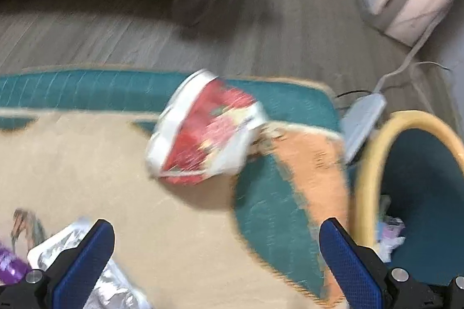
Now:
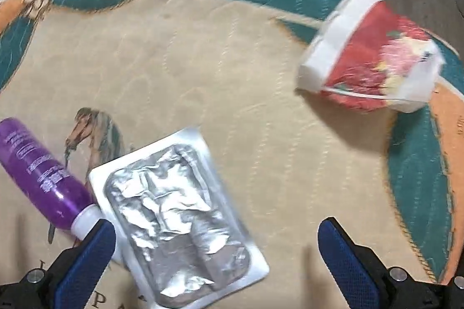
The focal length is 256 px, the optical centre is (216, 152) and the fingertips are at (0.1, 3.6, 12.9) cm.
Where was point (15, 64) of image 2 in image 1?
out of view
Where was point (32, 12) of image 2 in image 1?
out of view
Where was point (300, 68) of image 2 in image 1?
[145, 162]
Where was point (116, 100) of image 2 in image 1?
[36, 201]
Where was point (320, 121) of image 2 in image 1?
[171, 195]
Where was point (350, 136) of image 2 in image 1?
[197, 201]
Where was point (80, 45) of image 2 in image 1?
[8, 159]
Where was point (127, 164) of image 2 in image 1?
[48, 246]
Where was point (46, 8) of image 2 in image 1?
out of view
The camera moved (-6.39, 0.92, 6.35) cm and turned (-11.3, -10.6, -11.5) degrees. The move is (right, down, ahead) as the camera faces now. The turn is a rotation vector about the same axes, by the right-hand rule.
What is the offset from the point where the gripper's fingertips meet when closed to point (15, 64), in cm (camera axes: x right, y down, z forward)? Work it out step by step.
In image 1: out of view, so can't triangulate
Estimated depth ≈ 16.3 cm
Right of the camera ≈ -17.7 cm
Down from the camera ≈ -7.8 cm
From the fingertips = (right, down, depth) - fingertips = (-17.7, -7.8, 16.3) - (0.1, 3.6, 12.9) = (-17.8, -11.4, 3.4) cm
Between the fingers? no
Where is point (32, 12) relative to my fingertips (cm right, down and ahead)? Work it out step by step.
In image 1: out of view, so can't triangulate
Estimated depth ≈ 16.6 cm
Right of the camera ≈ -17.3 cm
Down from the camera ≈ -13.2 cm
From the fingertips = (right, down, depth) - fingertips = (-17.3, -13.2, 16.6) - (0.1, 3.6, 12.9) = (-17.4, -16.8, 3.7) cm
Between the fingers? no
